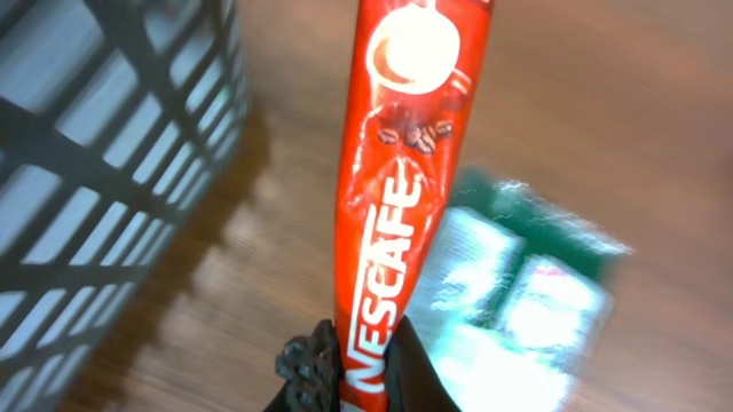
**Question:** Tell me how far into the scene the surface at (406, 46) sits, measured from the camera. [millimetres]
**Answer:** 67 mm

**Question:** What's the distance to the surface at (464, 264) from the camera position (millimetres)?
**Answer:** 263 mm

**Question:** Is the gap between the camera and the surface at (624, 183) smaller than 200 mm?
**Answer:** nope

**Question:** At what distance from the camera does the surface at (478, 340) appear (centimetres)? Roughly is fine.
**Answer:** 25 cm

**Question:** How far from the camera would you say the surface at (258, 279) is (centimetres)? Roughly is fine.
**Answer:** 26 cm

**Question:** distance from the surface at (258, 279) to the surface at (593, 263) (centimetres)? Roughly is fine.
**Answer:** 25 cm

